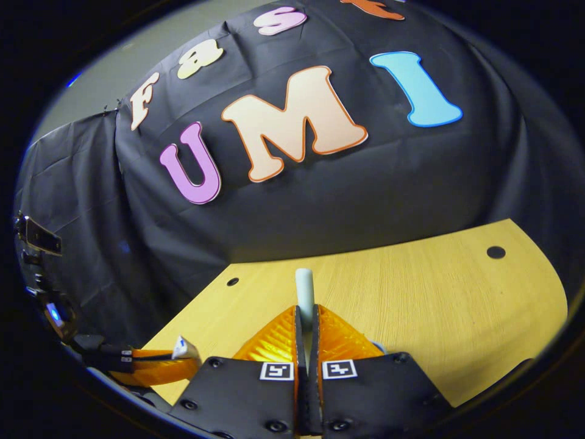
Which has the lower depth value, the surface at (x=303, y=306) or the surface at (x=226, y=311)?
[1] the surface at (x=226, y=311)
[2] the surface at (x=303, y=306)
2
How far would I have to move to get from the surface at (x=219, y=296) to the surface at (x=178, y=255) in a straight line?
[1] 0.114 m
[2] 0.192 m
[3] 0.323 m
3
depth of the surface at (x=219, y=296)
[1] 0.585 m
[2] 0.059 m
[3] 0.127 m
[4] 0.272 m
1
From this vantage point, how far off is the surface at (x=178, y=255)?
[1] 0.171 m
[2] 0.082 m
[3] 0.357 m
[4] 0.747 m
4
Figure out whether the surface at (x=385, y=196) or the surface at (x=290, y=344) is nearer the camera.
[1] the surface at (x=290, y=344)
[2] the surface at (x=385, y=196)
1
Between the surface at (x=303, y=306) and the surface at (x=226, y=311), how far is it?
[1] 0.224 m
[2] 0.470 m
2
